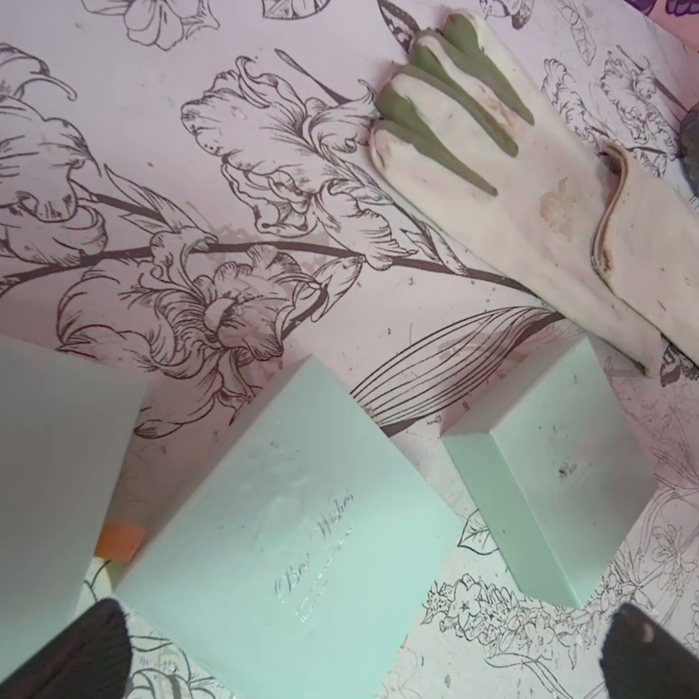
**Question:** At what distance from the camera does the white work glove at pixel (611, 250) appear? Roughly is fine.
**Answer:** About 13 inches.

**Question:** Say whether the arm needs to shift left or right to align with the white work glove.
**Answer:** Right.

